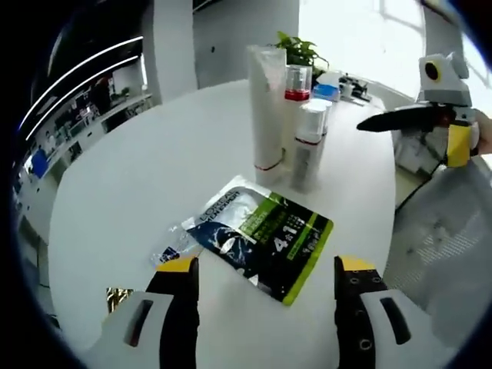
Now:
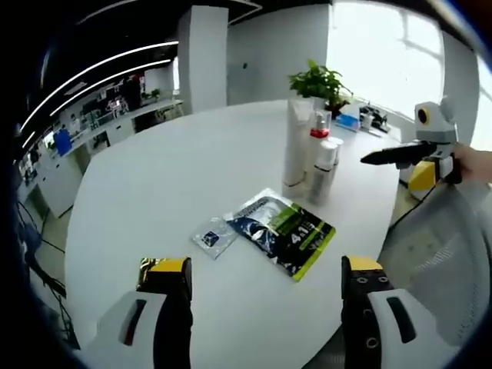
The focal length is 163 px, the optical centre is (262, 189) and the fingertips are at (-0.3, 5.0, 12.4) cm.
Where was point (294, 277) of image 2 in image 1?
[285, 301]
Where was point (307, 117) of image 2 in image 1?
[279, 73]
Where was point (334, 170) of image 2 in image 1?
[323, 142]
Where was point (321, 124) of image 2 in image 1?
[299, 83]
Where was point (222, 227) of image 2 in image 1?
[182, 240]
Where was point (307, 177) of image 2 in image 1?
[288, 155]
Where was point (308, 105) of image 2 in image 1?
[279, 57]
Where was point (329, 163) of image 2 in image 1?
[316, 133]
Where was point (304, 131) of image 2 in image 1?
[276, 92]
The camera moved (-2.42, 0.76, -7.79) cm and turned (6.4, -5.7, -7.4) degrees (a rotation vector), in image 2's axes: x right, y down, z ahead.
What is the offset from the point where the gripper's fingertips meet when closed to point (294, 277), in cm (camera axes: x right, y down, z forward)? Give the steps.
In image 1: (285, 301)
Lens distortion: too large to triangulate
Depth ≈ 19.3 cm
Right of the camera ≈ 4.4 cm
Down from the camera ≈ 11.8 cm
From the fingertips = (right, down, depth) - fingertips = (4.4, 11.8, 19.3) - (-0.3, 5.0, 12.4) = (4.7, 6.8, 6.9) cm
Between the fingers? no
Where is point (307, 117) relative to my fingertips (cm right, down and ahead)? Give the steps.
In image 1: (279, 73)
Lens distortion: too large to triangulate
Depth ≈ 23.1 cm
Right of the camera ≈ 7.2 cm
Down from the camera ≈ -11.3 cm
From the fingertips = (right, down, depth) - fingertips = (7.2, -11.3, 23.1) - (-0.3, 5.0, 12.4) = (7.5, -16.3, 10.7) cm
Between the fingers? no
